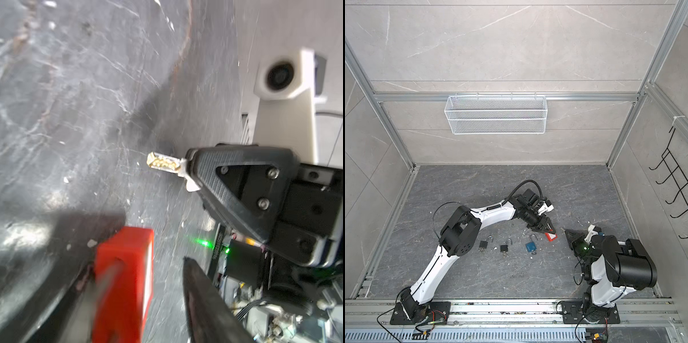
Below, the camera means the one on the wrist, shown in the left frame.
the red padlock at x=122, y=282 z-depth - 86 millimetres.
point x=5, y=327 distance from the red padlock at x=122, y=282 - 46 millimetres.
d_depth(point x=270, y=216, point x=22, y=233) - 82 millimetres.
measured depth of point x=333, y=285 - 224 millimetres.
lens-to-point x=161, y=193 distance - 164 millimetres.
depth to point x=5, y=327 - 66 millimetres.
